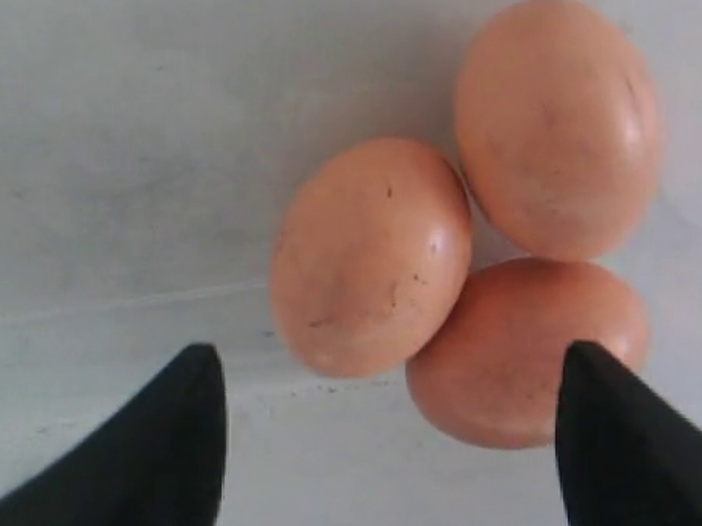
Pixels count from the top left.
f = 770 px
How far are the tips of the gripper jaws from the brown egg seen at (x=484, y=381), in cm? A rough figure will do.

around 5 cm

